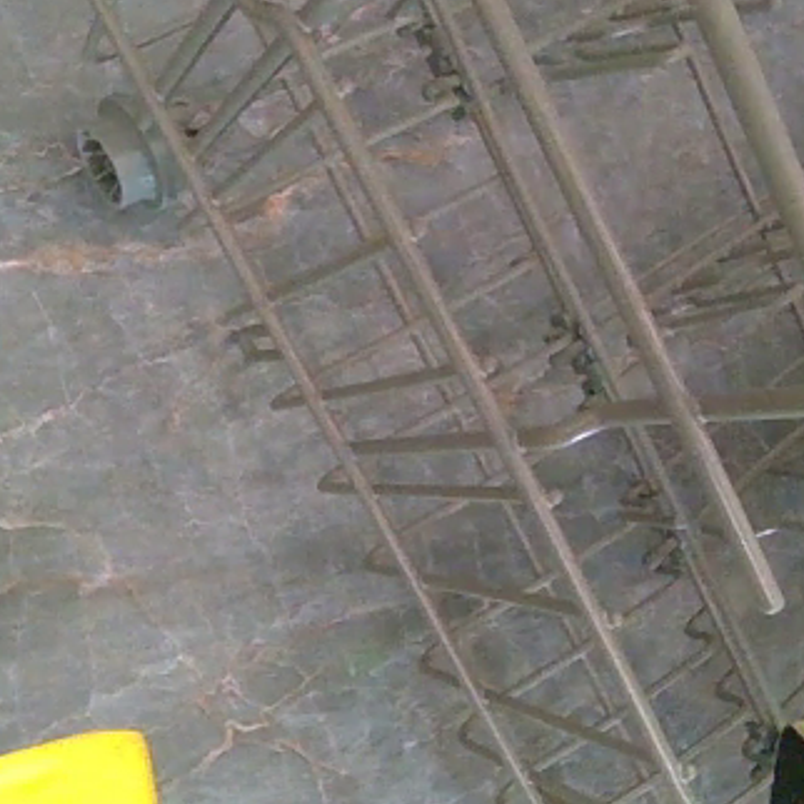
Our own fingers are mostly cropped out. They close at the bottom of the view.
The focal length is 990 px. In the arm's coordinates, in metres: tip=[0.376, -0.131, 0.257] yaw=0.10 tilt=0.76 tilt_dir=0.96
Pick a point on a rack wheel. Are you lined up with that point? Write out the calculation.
Rack wheel: pixel (118, 151)
Spot straight below the gripper: (57, 595)
Error right in the image ≈ 0.008 m
Error up in the image ≈ 0.131 m
Image right, in the arm's axes = (cos(yaw), sin(yaw)) = (cos(0.10), sin(0.10)) = (0.995, 0.100)
Image up, in the arm's axes = (-sin(yaw), cos(yaw)) = (-0.100, 0.995)
Move = error right × image right + error up × image up = 0.008 × (0.995, 0.100) + 0.131 × (-0.100, 0.995) = (-0.005, 0.131) m
New position = tip + move = (0.376, -0.131) + (-0.005, 0.131) = (0.371, 0.000) m
Distance to move = √((-0.005)² + 0.131²) = 0.131 m
Lined up (within 0.02 m)? 0.131 ≥ 0.02, so no
